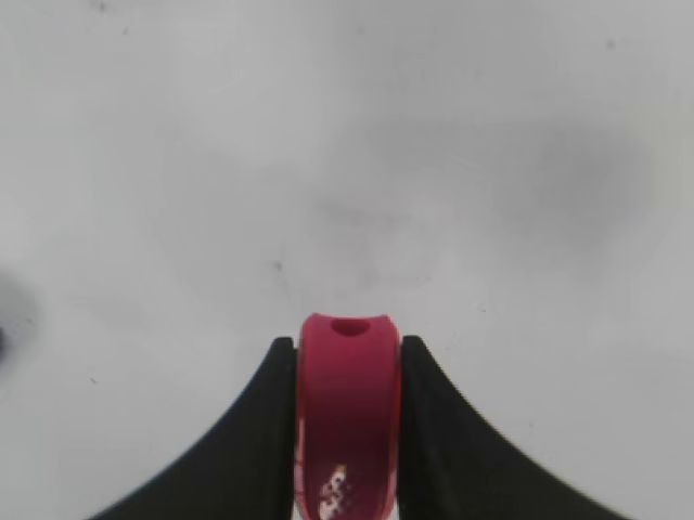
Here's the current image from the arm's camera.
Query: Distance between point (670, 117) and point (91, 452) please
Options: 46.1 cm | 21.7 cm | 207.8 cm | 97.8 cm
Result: 21.7 cm
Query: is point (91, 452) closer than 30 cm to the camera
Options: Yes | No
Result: Yes
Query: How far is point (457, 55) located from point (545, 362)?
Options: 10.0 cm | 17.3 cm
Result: 10.0 cm
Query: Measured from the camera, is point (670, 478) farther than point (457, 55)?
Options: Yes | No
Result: Yes
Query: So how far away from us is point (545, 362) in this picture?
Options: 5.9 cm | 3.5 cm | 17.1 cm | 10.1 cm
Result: 17.1 cm
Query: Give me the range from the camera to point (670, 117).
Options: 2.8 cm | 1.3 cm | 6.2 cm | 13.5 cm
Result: 13.5 cm
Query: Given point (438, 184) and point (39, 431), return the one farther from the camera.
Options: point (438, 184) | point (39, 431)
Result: point (39, 431)
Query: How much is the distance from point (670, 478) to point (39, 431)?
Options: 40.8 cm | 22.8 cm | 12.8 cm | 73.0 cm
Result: 22.8 cm
